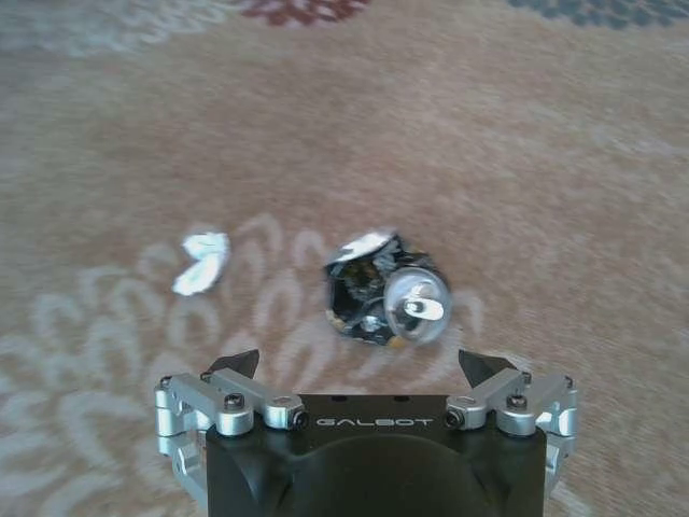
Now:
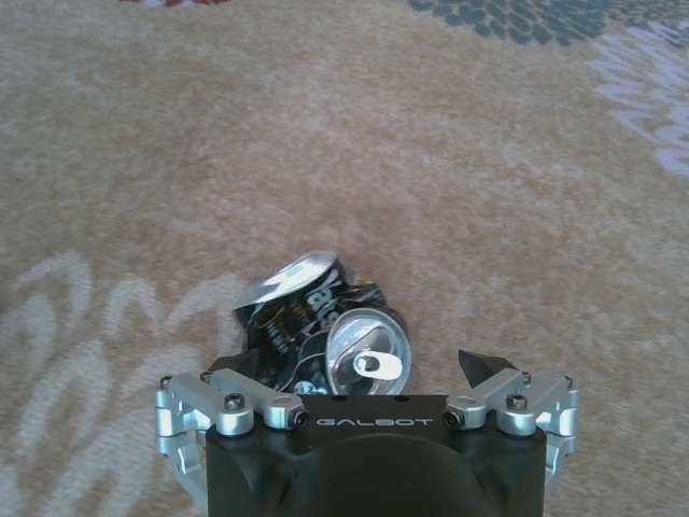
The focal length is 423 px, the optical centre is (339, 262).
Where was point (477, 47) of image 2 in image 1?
[573, 38]
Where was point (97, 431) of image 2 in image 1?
[298, 322]
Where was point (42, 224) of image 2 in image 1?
[245, 195]
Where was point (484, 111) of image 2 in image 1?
[577, 97]
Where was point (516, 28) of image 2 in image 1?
[614, 14]
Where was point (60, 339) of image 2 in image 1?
[268, 267]
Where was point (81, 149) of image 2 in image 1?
[261, 142]
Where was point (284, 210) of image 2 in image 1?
[408, 184]
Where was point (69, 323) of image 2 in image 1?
[272, 257]
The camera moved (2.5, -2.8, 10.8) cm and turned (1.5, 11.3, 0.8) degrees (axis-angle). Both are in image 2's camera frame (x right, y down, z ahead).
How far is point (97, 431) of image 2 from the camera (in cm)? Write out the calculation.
Match in image 1: (298, 322)
Lens distortion: small
With the camera's turn undone = (298, 322) rotated by (-1.5, -11.3, -0.8) degrees = (212, 337)
Parallax in x = 212 - 97 = 115 px
Pixels from centre = 212 - 339 = -127 px
Depth = (focal length * move right - pixels from centre * move ahead) / parallax = (423 * 2.5 - (-127) * 10.8) / 115 = (1057.5 - (-1371.6)) / 115 = 2429.1 / 115 = 21.1 cm
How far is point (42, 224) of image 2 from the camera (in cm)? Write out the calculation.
Match in image 1: (245, 195)
Lens distortion: small
With the camera's turn undone = (245, 195) rotated by (-1.5, -11.3, -0.8) degrees = (152, 204)
Parallax in x = 152 - 42 = 110 px
Pixels from centre = 152 - 339 = -187 px
Depth = (focal length * move right - pixels from centre * move ahead) / parallax = (423 * 2.5 - (-187) * 10.8) / 110 = (1057.5 - (-2019.6)) / 110 = 3077.1 / 110 = 28.0 cm
